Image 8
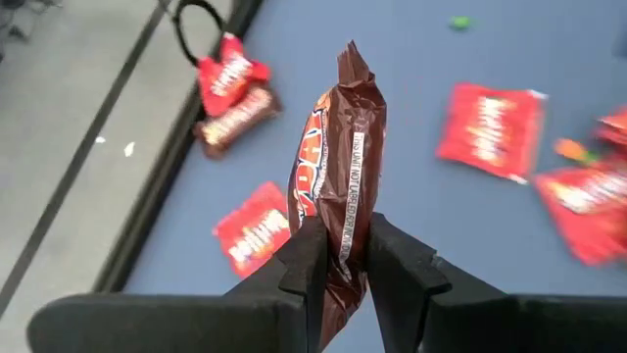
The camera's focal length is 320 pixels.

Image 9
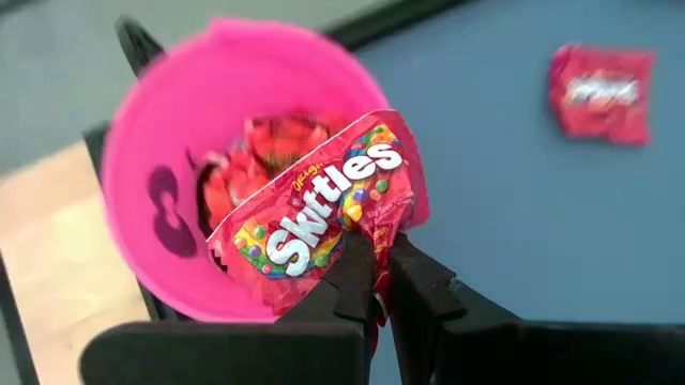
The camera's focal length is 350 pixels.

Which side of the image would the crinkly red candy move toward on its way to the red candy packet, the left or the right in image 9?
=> Left.
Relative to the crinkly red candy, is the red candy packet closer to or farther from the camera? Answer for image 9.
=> Closer.
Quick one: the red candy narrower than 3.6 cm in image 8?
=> No.
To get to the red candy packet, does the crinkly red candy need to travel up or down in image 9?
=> Down.
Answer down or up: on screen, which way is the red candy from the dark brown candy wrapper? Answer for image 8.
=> Up.
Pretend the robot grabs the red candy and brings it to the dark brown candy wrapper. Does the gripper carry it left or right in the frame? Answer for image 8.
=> Left.
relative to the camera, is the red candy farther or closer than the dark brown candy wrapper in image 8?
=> Farther.
